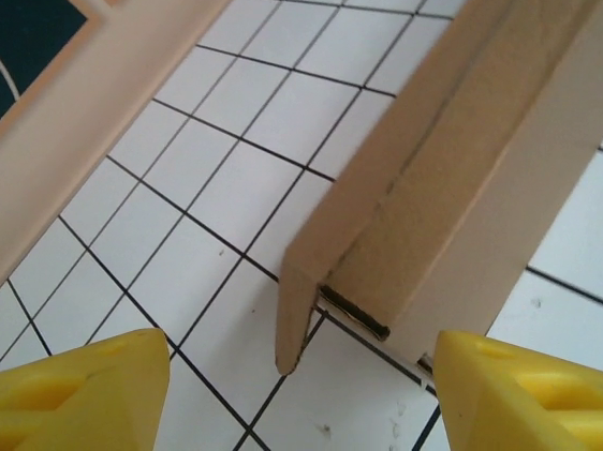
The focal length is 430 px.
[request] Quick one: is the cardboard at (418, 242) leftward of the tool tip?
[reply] no
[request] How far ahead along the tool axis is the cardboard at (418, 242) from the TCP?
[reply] roughly 5.9 cm
